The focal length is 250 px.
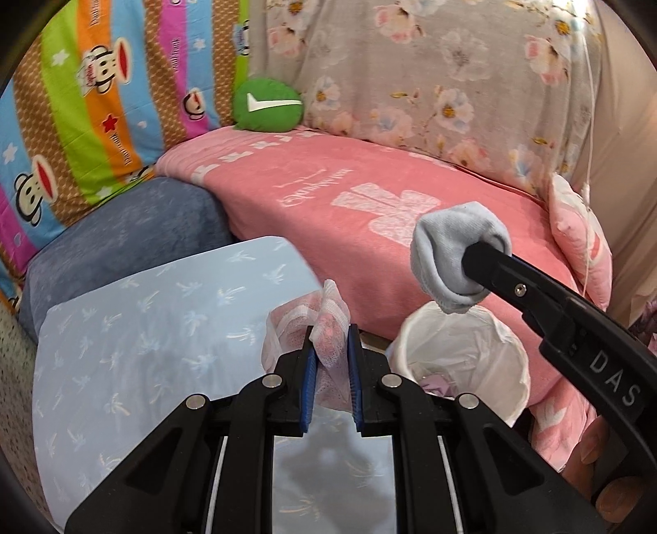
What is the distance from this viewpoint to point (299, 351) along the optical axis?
99mm

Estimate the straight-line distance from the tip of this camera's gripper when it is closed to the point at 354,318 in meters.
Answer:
0.460

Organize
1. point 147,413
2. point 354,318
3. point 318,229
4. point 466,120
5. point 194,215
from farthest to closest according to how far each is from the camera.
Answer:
point 466,120 > point 194,215 > point 354,318 > point 318,229 > point 147,413

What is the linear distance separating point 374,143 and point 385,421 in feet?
3.639

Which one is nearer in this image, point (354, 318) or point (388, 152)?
point (354, 318)

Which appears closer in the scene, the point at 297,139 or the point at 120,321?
the point at 120,321

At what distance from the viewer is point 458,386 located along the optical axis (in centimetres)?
48.5

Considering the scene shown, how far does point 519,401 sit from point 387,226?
0.420 m

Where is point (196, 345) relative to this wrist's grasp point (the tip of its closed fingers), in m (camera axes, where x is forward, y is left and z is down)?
(0.196, 0.207, 0.081)

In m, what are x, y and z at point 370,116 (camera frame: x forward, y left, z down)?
(0.942, -0.159, -0.657)

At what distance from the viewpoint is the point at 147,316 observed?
1.134 ft

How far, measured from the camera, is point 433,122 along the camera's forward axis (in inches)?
32.02

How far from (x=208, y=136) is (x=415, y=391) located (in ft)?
3.885

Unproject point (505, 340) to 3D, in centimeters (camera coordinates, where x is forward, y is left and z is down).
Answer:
(37.1, -31.2, 13.2)

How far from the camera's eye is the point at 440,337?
459 mm

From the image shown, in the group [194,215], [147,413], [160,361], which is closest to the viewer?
[147,413]

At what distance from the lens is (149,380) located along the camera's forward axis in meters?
0.268

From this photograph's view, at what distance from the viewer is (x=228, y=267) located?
0.455m

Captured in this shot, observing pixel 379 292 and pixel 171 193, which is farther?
pixel 171 193

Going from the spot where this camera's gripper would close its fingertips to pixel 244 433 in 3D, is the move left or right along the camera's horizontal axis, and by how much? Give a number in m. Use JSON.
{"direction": "left", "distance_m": 0.023}

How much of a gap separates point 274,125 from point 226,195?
0.610 metres

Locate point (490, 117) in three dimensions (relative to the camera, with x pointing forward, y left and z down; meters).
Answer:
(0.669, -0.569, -0.551)

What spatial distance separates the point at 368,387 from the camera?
0.255 ft

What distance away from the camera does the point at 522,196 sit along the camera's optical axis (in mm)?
769

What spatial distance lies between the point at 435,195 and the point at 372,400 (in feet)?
2.298

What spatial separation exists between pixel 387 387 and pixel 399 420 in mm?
14

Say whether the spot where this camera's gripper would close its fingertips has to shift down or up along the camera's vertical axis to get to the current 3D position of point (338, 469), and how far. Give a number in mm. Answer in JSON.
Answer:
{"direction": "down", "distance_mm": 200}
